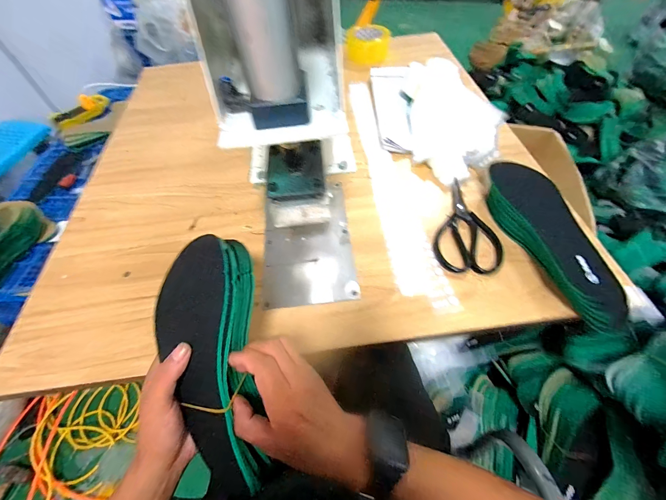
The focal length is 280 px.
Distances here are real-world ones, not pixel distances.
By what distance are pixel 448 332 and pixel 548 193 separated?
27.6 cm

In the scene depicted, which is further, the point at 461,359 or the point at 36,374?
the point at 461,359

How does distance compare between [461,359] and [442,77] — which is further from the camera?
[461,359]

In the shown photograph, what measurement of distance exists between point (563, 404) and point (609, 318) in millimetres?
472

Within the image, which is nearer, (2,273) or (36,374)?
(36,374)

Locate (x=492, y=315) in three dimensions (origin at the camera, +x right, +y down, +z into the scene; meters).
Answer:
(0.215, 0.089, 0.378)

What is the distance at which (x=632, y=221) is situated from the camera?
4.160 ft

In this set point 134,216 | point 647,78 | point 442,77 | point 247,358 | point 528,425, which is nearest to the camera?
point 247,358

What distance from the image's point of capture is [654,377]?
1.790 ft

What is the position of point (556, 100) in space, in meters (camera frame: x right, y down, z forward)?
(1.389, -0.929, 1.739)

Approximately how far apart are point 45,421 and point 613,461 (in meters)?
1.764

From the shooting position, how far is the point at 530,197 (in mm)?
443

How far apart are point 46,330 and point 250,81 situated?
47.9cm

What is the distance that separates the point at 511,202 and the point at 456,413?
70.5cm

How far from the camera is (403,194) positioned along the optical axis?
512 mm

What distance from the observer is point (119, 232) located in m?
0.510

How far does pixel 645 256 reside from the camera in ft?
3.263

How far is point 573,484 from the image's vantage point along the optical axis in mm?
626

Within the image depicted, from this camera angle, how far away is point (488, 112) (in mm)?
553

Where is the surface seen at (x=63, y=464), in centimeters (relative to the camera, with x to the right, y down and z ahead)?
(-97.8, 77.9, 101.7)

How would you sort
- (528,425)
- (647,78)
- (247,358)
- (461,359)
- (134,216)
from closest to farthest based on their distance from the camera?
(247,358), (134,216), (528,425), (461,359), (647,78)

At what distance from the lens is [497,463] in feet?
1.473

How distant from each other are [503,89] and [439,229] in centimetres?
206.9
